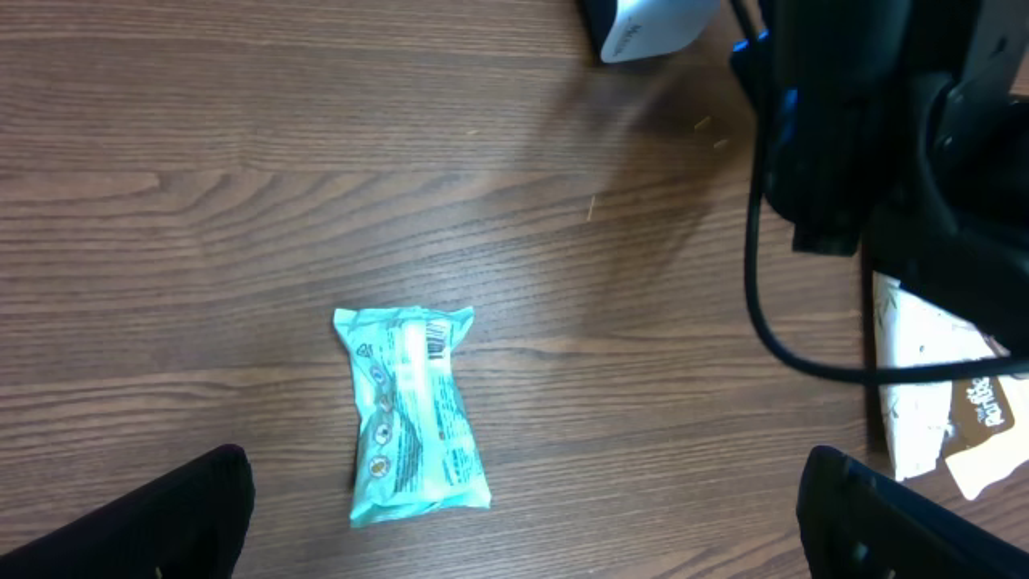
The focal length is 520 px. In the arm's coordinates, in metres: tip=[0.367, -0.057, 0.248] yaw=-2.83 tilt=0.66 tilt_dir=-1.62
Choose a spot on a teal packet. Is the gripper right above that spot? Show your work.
Teal packet: pixel (420, 476)
Where the gripper would land: (413, 405)
Offset right in the picture: about 0.006 m
Offset up in the picture: about -0.041 m
Picture right, in the arm's axes = (cos(yaw), sin(yaw)) = (cos(-2.83), sin(-2.83)) = (-0.952, -0.307)
Picture up, in the arm's axes = (-sin(yaw), cos(yaw)) = (0.307, -0.952)
Move = offset right * picture right + offset up * picture up = 0.006 * (-0.952, -0.307) + (-0.041) * (0.307, -0.952) = (-0.018, 0.037) m
Target = tip + move = (0.367, -0.057) + (-0.018, 0.037) = (0.349, -0.020) m
Length of the move = sqrt((-0.018)^2 + 0.037^2) = 0.041 m
Lined up (within 0.02 m)? 0.041 >= 0.02, so no
